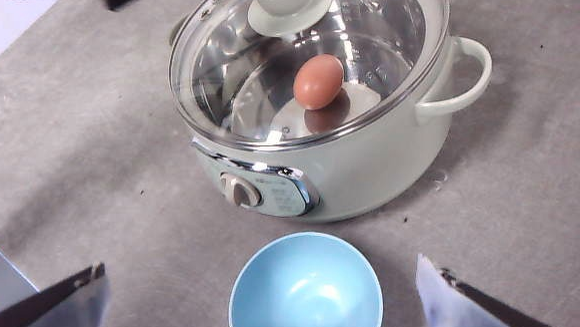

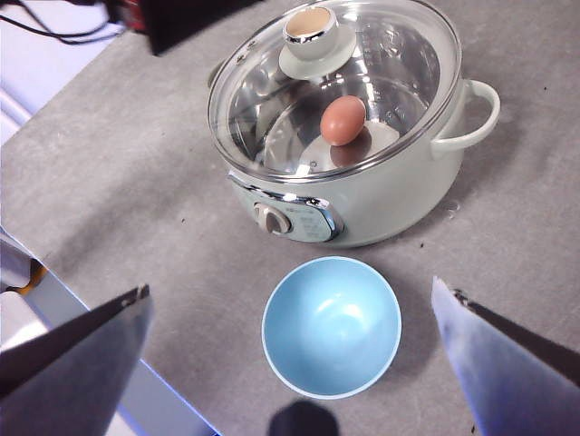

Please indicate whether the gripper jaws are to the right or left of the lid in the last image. left
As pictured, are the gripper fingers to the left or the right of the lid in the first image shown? left
